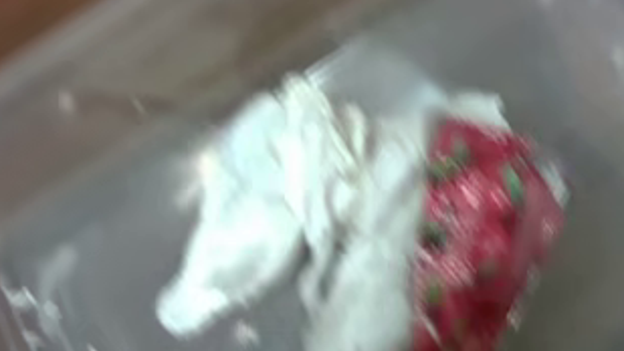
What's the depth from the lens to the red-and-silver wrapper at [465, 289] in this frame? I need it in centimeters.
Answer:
about 21.7 centimeters
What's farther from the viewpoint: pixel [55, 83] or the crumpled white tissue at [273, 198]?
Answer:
the crumpled white tissue at [273, 198]
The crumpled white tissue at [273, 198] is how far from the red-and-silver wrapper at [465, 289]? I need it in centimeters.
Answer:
about 7.7 centimeters
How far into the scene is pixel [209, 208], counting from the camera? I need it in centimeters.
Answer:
about 25.9 centimeters
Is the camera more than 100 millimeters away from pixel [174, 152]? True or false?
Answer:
true
